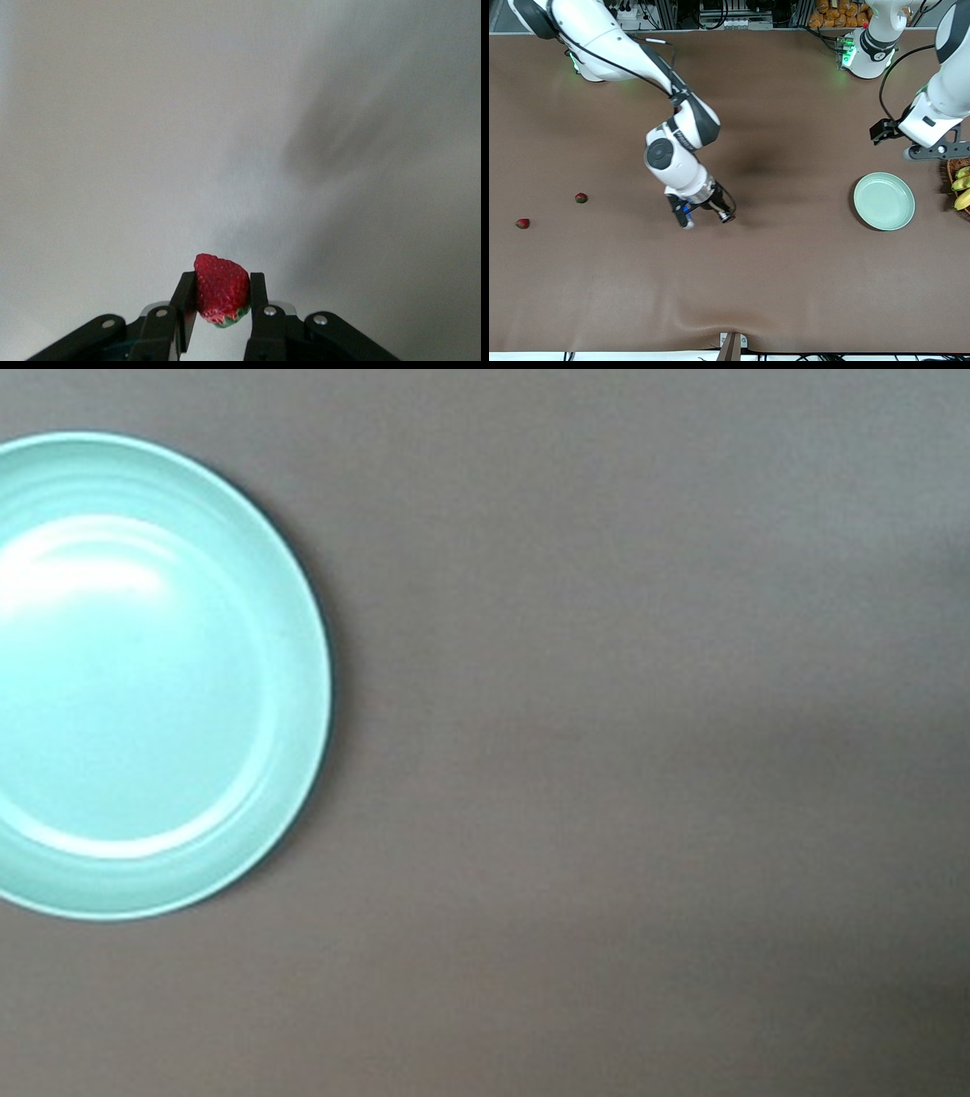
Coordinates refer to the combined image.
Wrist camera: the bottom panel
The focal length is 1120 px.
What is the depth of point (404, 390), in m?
0.447
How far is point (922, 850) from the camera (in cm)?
48.6
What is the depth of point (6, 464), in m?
0.441
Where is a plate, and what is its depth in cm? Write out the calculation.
Pixel: (90, 678)
Edges: (92, 433), (92, 919)
Size in pixels = 919 − 433 = 486 px
Physical size ≈ 19.9 cm
Distance from the camera = focal length × physical size / size in pixels = 1120 × 19.9 / 486 = 45.9 cm
